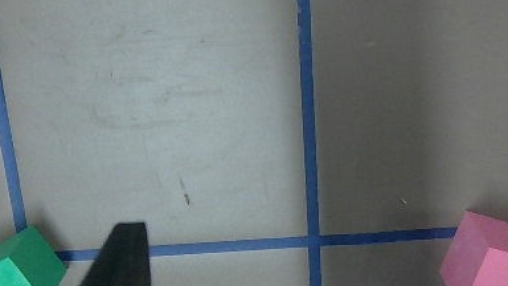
The distance separating the green cube at pixel x=19, y=272 from the fingertips is 15 inches.
For the tool tip to get to the pink cube at pixel x=480, y=269, move it 5 inches to the right, 6 inches down and 11 inches forward.
